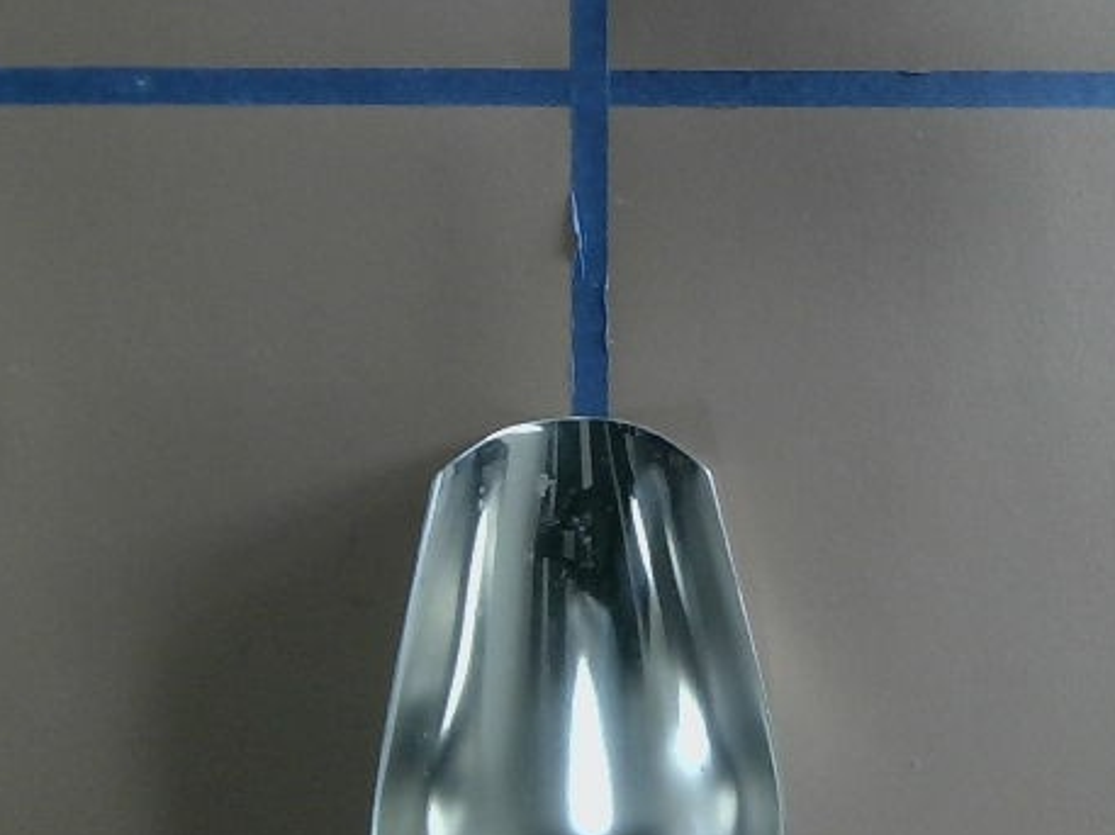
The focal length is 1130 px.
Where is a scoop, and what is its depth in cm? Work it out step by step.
Pixel: (578, 794)
Opposite edges: (393, 692), (763, 692)
Size in the image = 763 - 393 = 370 px
Real size ≈ 9.2 cm
Depth = focal length × real size / size in the image = 1130 × 9.2 / 370 = 28.1 cm
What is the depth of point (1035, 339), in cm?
31.0
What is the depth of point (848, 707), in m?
0.309
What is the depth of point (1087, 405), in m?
0.311
